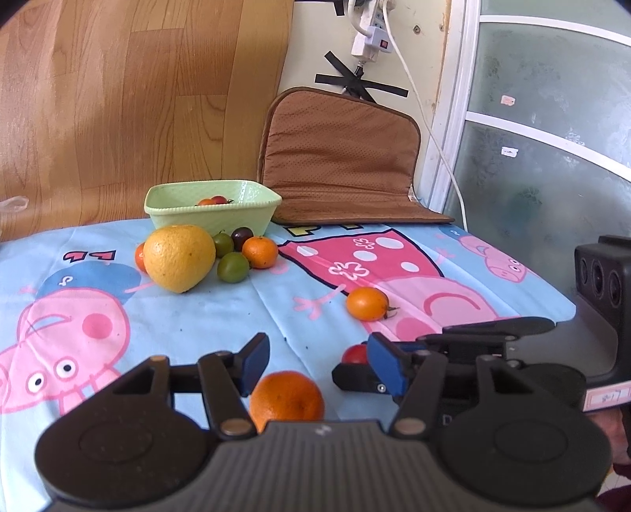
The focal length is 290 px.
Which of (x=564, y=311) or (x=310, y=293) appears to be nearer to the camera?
(x=310, y=293)

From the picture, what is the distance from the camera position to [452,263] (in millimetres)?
367

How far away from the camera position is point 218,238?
0.301 meters

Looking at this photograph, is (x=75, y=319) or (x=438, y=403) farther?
(x=75, y=319)

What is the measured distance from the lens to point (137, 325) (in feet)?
0.647

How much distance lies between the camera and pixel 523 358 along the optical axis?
129 mm

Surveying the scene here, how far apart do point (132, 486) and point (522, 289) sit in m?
0.439

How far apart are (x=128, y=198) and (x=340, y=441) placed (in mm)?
513

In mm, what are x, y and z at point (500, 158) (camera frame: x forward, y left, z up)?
(516, -380, 242)

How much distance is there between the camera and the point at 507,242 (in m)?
0.551

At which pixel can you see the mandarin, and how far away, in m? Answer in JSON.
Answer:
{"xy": [287, 398], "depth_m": 0.136}

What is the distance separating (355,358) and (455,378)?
10.1cm

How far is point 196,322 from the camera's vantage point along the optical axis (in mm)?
215

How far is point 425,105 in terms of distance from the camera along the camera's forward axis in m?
0.605

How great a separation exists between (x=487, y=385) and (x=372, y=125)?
58.5 centimetres

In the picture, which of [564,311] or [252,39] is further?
[252,39]

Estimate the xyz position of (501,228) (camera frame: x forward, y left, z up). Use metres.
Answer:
(0.557, -0.390, 0.094)

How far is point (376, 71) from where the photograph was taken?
0.503 metres
